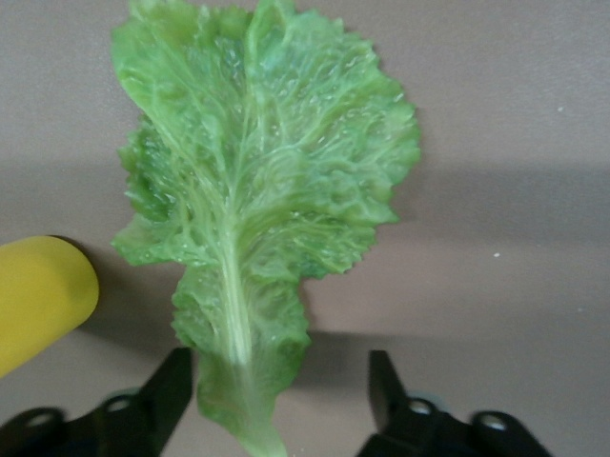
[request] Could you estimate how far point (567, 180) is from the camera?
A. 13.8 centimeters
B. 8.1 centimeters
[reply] A.
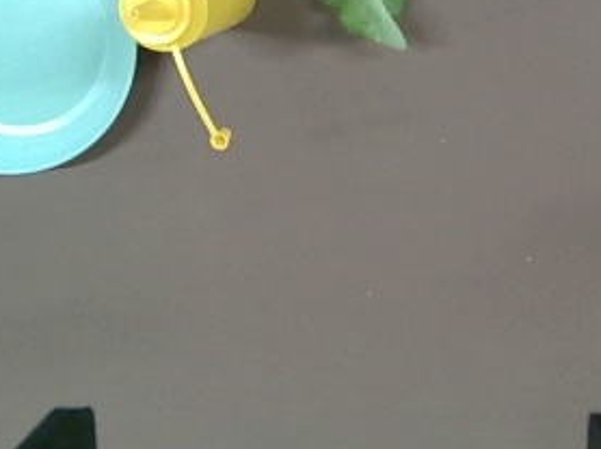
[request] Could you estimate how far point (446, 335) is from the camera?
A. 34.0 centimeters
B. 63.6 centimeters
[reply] B.
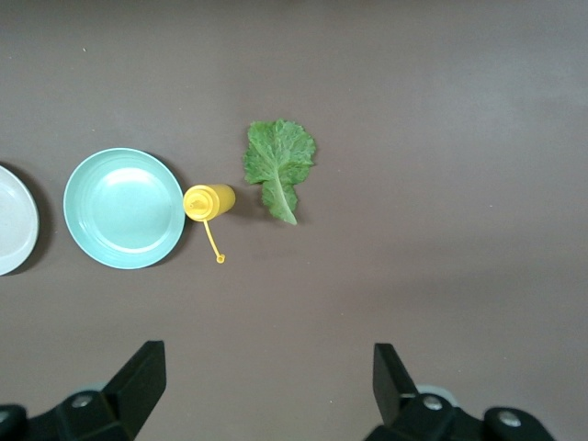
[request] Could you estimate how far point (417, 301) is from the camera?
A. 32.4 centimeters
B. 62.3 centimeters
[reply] B.
